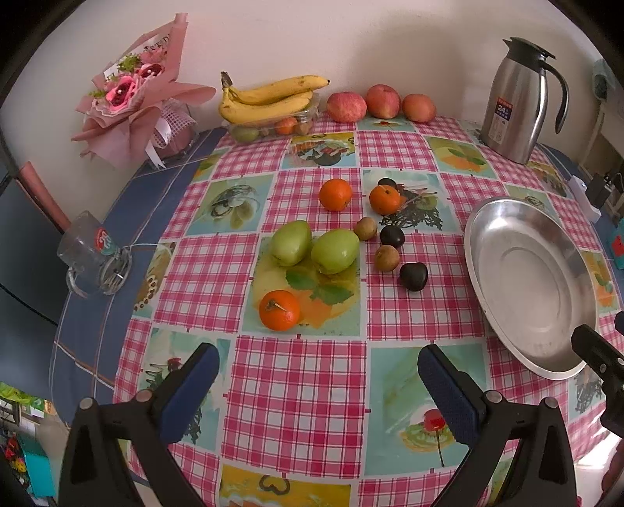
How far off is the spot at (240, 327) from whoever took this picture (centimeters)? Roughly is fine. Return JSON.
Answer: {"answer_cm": 23}
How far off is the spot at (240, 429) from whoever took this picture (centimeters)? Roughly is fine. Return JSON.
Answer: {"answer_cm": 17}
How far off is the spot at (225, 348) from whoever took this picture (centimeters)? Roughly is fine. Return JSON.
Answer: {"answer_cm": 22}
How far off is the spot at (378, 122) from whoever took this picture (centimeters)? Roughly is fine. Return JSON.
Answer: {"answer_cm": 41}
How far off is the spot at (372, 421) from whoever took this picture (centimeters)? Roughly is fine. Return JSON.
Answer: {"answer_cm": 17}
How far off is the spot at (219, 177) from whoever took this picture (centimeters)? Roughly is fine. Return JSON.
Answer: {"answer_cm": 36}
